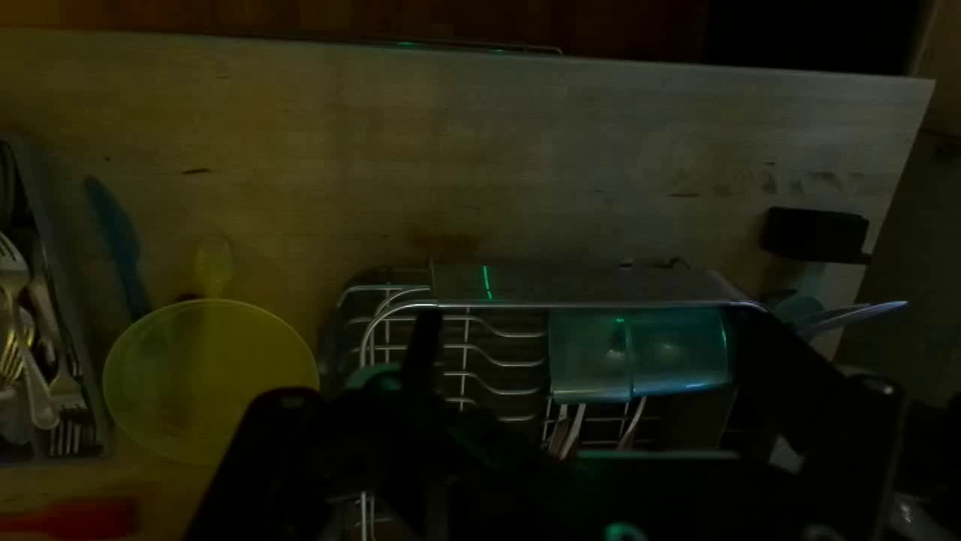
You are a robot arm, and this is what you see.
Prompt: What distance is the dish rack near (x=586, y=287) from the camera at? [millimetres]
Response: 481 mm.

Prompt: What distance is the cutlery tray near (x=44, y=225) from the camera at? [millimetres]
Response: 422 mm.

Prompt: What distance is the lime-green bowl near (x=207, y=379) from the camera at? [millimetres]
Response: 540 mm.

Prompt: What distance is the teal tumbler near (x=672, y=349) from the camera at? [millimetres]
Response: 470 mm.

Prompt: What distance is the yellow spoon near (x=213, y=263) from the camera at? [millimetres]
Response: 490 mm.

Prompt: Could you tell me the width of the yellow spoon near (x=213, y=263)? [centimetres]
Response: Roughly 3.6 cm.

